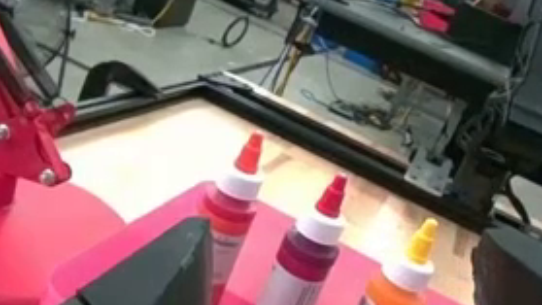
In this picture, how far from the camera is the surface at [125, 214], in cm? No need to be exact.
53 cm.
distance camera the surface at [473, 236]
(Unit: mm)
740 mm.
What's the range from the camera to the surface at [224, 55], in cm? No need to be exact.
378 cm.
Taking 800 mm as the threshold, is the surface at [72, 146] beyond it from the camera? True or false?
False.
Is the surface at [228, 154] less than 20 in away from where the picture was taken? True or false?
False.
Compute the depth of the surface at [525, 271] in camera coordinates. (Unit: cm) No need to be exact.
9 cm.
